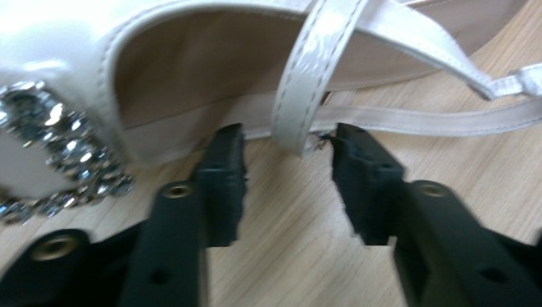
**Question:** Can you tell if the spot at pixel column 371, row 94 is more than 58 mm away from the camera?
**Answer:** Yes.

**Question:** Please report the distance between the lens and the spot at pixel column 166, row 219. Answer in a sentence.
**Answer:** From the lens, the spot at pixel column 166, row 219 is about 64 mm away.

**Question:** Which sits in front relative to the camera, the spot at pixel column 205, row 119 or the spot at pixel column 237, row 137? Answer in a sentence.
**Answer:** Between the spot at pixel column 205, row 119 and the spot at pixel column 237, row 137, the one more in the foreground is the spot at pixel column 237, row 137.

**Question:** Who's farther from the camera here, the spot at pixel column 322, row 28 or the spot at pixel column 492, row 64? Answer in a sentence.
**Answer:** Between the spot at pixel column 492, row 64 and the spot at pixel column 322, row 28, the one that lies farther from the camera is the spot at pixel column 492, row 64.

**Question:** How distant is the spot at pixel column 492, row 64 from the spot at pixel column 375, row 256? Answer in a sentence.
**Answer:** The segment joining the spot at pixel column 375, row 256 and the spot at pixel column 492, row 64 has a length of 120 mm.

